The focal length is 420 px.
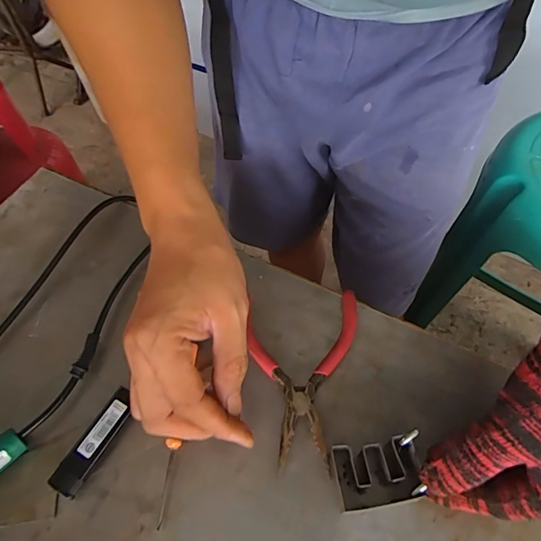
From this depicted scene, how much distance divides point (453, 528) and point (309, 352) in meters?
0.150

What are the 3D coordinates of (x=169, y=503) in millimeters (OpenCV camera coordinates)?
(-70, 161, 290)

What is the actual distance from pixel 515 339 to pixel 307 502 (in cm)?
103.4

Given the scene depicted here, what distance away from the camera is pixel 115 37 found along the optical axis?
280mm

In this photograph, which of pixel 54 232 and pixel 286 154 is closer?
pixel 54 232

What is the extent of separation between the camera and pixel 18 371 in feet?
1.173

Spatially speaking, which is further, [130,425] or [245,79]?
[245,79]

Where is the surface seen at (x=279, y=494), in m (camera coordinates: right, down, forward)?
(0.006, 0.155, 0.291)

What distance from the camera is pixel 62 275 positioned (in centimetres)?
41.4

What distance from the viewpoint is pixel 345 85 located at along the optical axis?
16.19 inches

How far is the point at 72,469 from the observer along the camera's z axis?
11.76 inches

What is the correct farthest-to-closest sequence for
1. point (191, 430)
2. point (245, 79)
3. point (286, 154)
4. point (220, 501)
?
point (286, 154)
point (245, 79)
point (220, 501)
point (191, 430)

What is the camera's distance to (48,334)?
372mm

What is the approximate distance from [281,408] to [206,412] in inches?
3.69

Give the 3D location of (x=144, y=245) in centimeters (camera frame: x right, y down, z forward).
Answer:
(-12.4, -2.5, 41.0)

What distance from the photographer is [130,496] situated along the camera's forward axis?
296mm

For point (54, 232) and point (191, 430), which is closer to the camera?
point (191, 430)

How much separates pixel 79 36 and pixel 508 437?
0.355 metres

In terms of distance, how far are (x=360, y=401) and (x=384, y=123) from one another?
283 millimetres

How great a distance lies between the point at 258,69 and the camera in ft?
1.391

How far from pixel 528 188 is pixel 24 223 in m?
0.567

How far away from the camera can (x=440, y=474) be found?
23.7cm

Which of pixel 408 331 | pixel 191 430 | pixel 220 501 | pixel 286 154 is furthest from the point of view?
pixel 286 154
